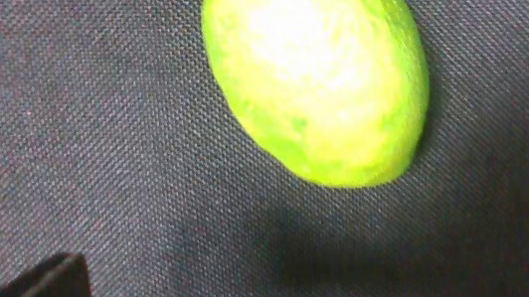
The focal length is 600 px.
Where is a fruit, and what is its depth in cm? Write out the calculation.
Pixel: (312, 43)
Endpoints: (202, 13), (427, 89)
Apparent span = √((427 − 202)² + (89 − 13)²) = 237 px
Physical span ≈ 7.1 cm
Distance = focal length × physical span / apparent span = 600 × 7.1 / 237 = 18.0 cm
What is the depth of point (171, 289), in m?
0.243
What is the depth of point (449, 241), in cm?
25.1
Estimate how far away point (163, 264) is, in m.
0.240
